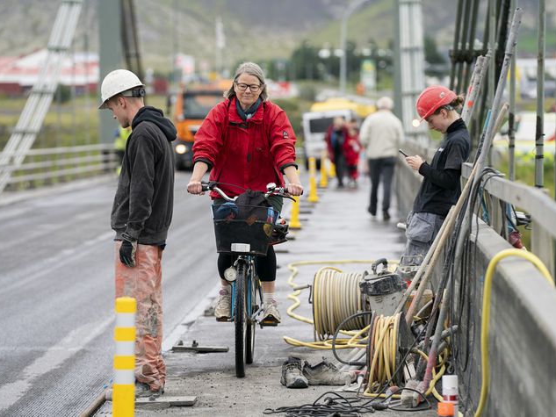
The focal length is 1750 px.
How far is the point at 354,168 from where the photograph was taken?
48006mm

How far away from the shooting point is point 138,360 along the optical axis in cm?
1028

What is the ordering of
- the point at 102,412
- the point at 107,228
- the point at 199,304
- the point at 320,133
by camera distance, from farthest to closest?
1. the point at 320,133
2. the point at 107,228
3. the point at 199,304
4. the point at 102,412

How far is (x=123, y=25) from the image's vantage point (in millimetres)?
64670

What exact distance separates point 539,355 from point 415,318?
5497 mm

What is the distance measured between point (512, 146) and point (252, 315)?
249 centimetres

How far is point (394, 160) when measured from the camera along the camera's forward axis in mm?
30718

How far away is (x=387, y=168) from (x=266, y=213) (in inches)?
759

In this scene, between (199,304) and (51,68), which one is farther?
(51,68)

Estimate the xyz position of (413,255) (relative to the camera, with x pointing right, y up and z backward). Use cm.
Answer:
(98, -34, -1265)

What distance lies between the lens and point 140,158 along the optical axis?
9.99 meters

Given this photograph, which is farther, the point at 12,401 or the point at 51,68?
the point at 51,68

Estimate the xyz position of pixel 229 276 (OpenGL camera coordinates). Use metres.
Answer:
(-0.31, -0.44, -11.34)

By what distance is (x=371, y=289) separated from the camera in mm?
11653

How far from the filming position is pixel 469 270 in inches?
369

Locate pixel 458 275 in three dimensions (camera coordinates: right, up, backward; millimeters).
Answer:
(1048, -386, -10147)

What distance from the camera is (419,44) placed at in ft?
137

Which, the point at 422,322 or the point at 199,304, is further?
the point at 199,304

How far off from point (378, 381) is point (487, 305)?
3130 millimetres

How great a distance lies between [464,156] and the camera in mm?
11865

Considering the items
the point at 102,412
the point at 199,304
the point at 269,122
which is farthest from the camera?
the point at 199,304

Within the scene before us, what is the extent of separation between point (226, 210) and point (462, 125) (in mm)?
1970

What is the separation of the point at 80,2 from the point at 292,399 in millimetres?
47265
